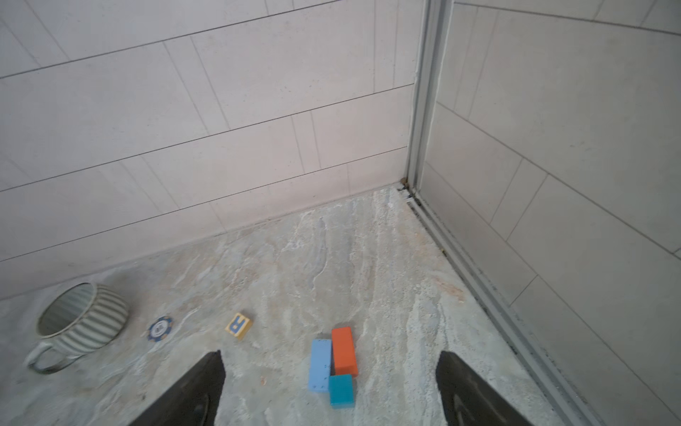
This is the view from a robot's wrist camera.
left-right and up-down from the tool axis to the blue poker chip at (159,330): left 28.6 cm and down 24.2 cm
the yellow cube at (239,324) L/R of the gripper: left
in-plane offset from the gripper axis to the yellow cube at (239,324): left 13.9 cm and down 21.5 cm
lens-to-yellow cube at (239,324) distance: 38.8 cm
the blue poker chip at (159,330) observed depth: 41.2 cm
